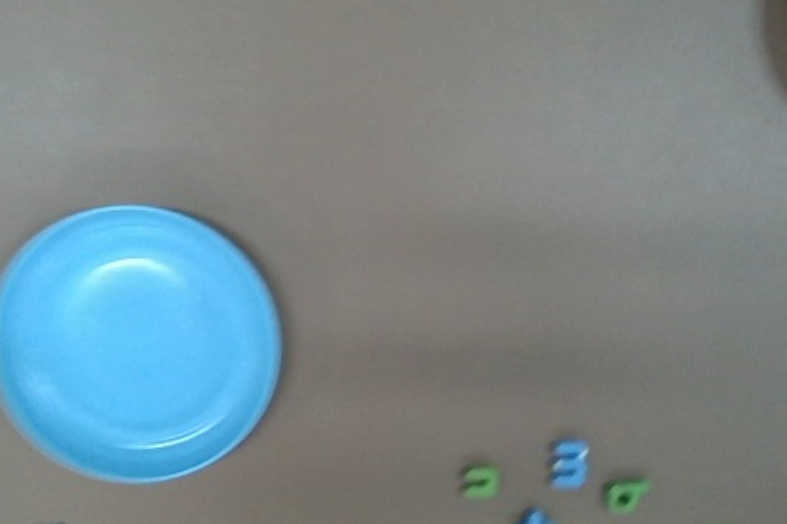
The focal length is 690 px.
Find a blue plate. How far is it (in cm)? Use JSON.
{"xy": [134, 337], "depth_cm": 49.9}
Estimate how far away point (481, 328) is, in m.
0.52
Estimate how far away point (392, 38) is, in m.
0.47
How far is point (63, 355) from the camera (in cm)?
49.8
